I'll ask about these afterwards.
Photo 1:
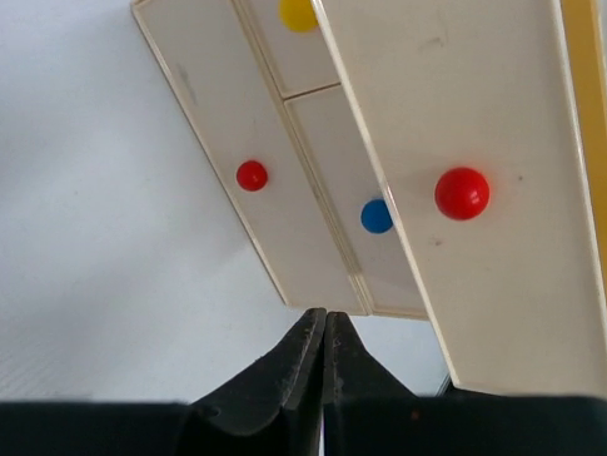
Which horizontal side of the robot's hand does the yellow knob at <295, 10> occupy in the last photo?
left

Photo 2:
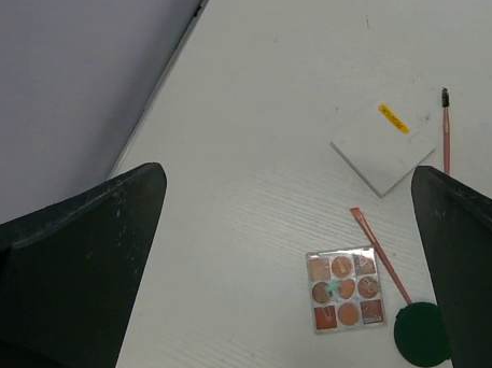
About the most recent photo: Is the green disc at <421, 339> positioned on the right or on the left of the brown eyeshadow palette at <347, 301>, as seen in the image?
right

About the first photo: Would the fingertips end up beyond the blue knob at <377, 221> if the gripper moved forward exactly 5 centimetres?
no

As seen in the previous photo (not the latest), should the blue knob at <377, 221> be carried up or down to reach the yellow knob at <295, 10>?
up

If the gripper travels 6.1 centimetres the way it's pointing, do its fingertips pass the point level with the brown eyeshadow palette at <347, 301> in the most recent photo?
yes

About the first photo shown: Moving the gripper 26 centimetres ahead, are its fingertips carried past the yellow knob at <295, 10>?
yes

